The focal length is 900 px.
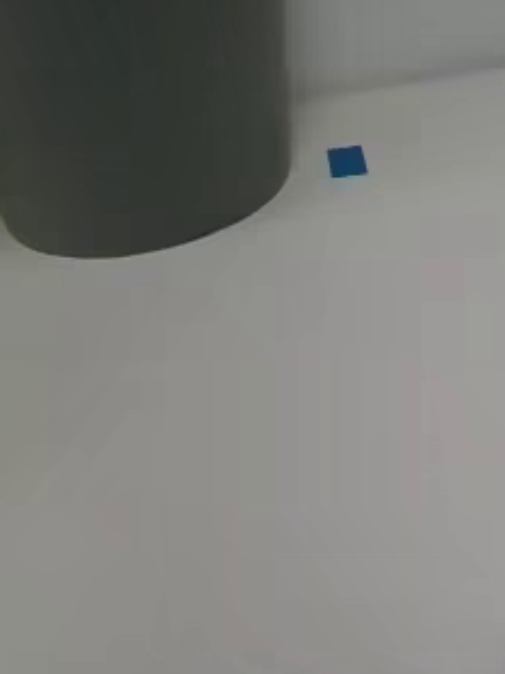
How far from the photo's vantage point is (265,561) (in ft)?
0.844

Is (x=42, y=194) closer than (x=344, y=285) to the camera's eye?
No

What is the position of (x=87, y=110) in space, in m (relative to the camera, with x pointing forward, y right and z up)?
(0.381, -0.070, 0.096)

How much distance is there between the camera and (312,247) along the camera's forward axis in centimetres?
40.7

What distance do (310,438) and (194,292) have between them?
0.114 m

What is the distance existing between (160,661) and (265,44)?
0.285 metres

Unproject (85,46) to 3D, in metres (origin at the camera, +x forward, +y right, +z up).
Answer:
(0.364, -0.068, 0.118)

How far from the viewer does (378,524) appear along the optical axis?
263 millimetres

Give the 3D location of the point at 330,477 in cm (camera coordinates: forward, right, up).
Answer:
(28.2, 2.5, -4.4)

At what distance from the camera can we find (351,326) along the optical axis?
0.350 meters

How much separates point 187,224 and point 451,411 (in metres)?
0.174

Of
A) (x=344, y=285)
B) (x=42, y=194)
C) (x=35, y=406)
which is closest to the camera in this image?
(x=35, y=406)

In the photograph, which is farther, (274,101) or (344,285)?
(274,101)

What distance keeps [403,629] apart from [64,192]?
10.20 inches

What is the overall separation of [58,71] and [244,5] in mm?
86

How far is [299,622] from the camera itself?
237 mm

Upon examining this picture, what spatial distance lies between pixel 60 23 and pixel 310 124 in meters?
0.206

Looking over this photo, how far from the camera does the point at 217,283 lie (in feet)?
1.286

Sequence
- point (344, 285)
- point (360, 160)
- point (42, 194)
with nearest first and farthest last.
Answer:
1. point (344, 285)
2. point (42, 194)
3. point (360, 160)

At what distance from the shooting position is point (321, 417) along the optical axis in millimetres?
307

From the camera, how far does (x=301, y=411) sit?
12.27 inches

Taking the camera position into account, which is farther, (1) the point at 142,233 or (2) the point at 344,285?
(1) the point at 142,233

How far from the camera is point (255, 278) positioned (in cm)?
39.1
